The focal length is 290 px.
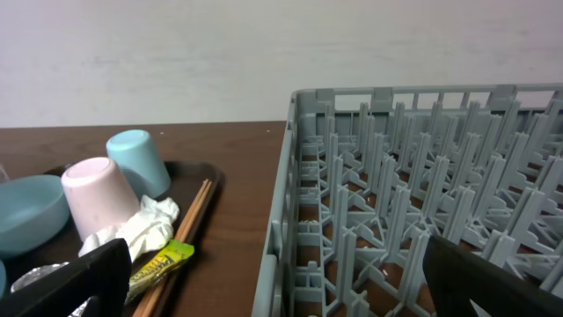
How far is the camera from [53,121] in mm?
661

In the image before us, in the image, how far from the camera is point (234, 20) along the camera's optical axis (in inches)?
20.69

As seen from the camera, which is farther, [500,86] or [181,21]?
[181,21]

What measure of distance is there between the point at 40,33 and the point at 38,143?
221mm

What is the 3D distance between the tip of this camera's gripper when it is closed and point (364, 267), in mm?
200

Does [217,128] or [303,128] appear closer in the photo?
[303,128]

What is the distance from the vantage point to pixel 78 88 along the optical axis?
0.613 m

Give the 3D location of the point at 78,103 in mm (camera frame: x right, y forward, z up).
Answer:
(-447, 631, 120)

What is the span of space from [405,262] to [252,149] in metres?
0.324

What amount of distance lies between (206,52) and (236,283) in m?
0.444

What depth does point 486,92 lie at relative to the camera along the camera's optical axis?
17.71 inches

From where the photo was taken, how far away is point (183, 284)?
0.280 meters

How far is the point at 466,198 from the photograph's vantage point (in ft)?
0.859

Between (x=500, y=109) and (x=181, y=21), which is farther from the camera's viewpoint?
(x=181, y=21)

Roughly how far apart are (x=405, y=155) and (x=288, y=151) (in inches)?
9.16

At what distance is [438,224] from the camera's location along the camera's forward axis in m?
0.316

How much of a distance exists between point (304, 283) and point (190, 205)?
195 mm

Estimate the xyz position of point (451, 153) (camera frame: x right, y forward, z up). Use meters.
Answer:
(0.255, 0.418, 0.005)

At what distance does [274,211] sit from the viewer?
0.710 ft

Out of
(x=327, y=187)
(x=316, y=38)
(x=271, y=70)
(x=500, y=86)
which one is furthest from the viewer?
(x=271, y=70)

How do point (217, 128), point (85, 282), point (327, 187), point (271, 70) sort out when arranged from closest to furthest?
1. point (85, 282)
2. point (327, 187)
3. point (271, 70)
4. point (217, 128)

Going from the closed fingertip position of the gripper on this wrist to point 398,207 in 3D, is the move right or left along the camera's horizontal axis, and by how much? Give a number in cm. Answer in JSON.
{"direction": "right", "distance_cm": 10.6}

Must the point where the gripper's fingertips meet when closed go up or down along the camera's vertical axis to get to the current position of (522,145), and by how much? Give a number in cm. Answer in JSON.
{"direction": "up", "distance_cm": 4.8}

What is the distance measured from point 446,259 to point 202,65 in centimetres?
57.2

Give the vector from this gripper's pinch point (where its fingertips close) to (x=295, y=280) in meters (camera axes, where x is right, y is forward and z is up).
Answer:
(0.015, 0.163, -0.076)

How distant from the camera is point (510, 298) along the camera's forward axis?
0.060 m

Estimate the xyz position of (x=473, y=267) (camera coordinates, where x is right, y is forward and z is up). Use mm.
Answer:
(49, 71, -27)
